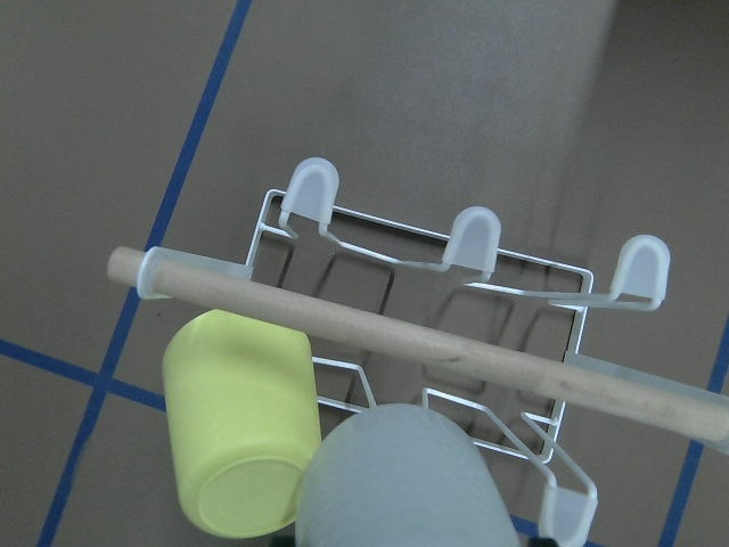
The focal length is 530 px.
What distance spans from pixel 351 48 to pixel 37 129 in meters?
0.231

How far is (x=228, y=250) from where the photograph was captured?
36.6 cm

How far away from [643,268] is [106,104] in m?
0.357

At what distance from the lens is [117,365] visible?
364 mm

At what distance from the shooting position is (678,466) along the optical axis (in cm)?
35.9

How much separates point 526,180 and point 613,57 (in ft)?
0.357

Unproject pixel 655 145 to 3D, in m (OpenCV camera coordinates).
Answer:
(0.204, -0.089, 0.370)

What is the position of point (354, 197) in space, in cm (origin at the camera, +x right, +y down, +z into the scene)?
(-0.8, -5.2, 36.8)

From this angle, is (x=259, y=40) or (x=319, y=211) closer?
(x=319, y=211)

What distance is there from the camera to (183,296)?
19.5cm

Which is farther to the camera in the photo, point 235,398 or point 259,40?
point 259,40

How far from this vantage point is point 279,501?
0.690 feet

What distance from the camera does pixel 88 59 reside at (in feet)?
1.231

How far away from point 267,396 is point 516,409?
207mm

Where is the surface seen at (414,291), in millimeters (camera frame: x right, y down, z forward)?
(33, 13, 365)

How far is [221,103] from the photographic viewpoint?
37.3 cm

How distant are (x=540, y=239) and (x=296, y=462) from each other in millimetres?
239

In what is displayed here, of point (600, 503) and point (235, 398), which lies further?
point (600, 503)

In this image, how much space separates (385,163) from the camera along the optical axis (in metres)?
0.370

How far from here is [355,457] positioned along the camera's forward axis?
0.158 m

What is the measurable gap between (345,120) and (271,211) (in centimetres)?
8.3
